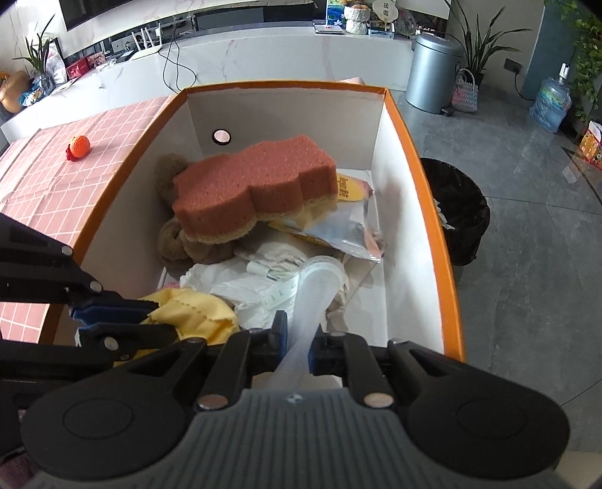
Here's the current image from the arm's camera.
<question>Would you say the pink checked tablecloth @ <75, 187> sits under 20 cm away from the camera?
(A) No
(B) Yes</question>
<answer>(A) No</answer>
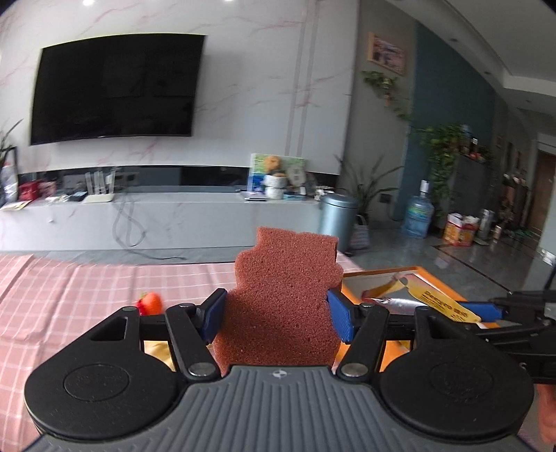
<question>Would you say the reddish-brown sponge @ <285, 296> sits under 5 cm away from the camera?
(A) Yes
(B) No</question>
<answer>(B) No</answer>
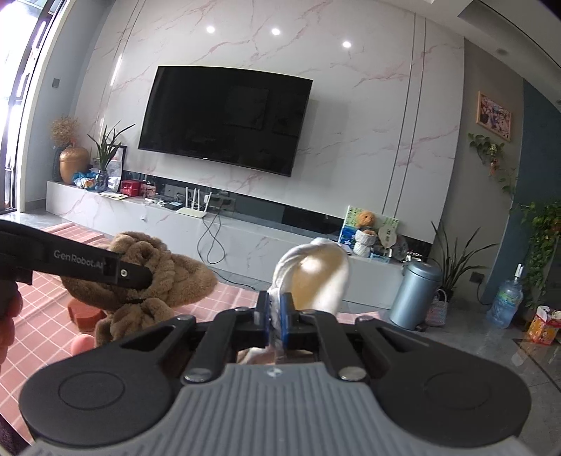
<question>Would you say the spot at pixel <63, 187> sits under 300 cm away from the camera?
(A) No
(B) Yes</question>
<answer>(B) Yes</answer>
